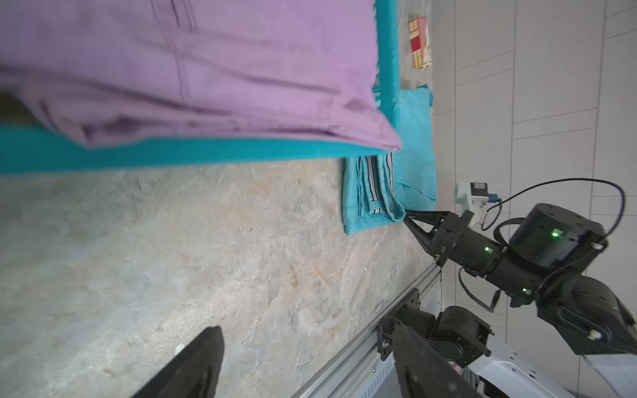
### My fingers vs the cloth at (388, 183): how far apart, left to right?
Close to 13.1 cm right.

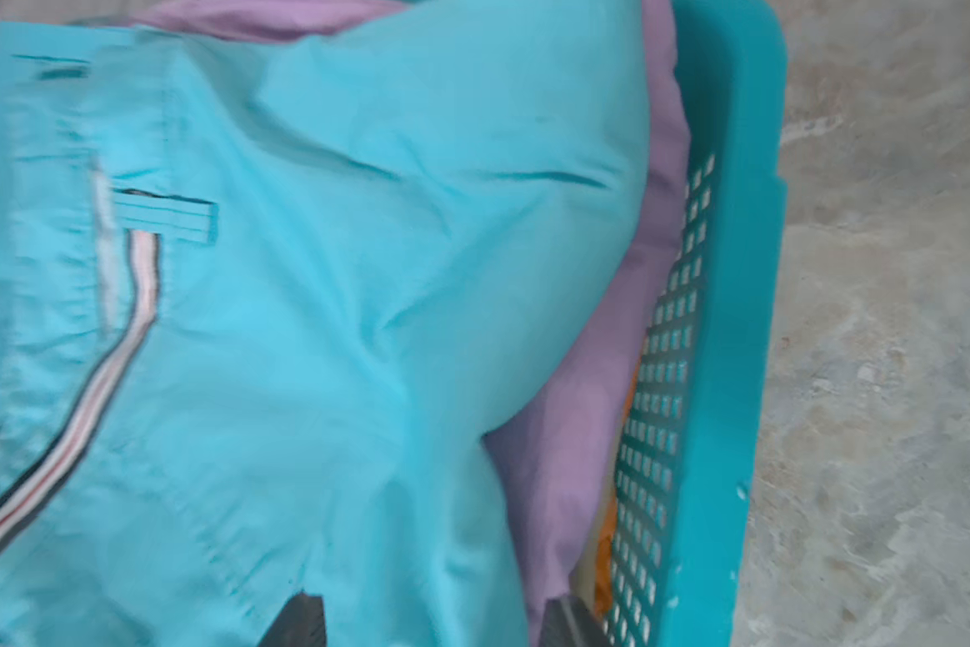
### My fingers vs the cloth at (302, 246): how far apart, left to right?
Close to 4.6 cm left.

